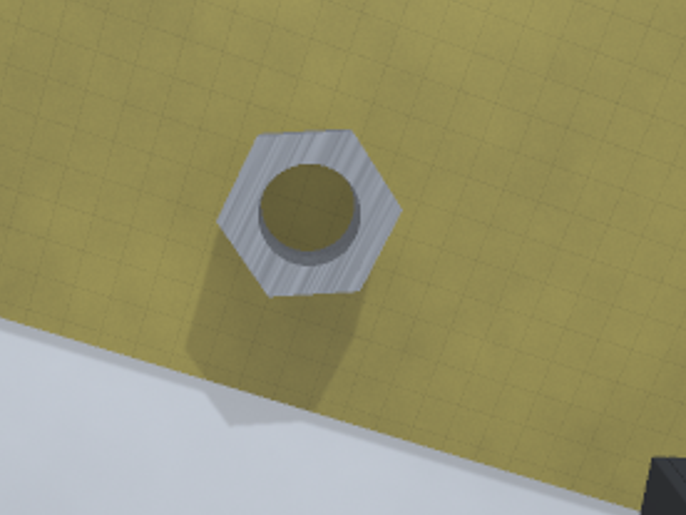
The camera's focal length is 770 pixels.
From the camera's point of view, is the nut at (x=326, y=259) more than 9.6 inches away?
no

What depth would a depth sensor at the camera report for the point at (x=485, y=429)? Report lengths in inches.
8.6

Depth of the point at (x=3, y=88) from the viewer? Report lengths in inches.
7.6

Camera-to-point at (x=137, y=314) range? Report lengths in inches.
8.1

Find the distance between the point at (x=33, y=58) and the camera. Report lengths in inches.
7.6

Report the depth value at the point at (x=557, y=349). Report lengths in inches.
8.5

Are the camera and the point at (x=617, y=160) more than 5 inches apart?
yes

